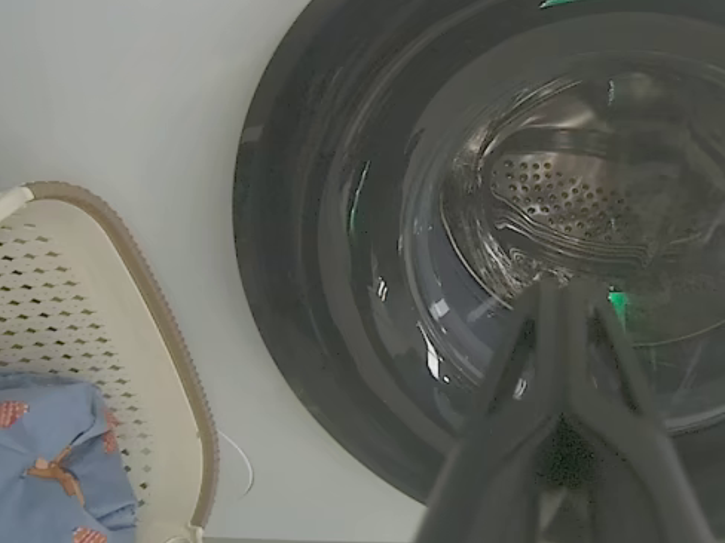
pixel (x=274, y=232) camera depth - 47.9 centimeters.
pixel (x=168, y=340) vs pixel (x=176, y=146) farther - Pixel (x=168, y=340).
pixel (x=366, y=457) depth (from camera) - 55.6 centimeters.
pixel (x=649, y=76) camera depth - 39.8 centimeters.
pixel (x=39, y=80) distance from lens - 50.8 centimeters.
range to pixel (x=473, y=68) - 40.2 centimeters.
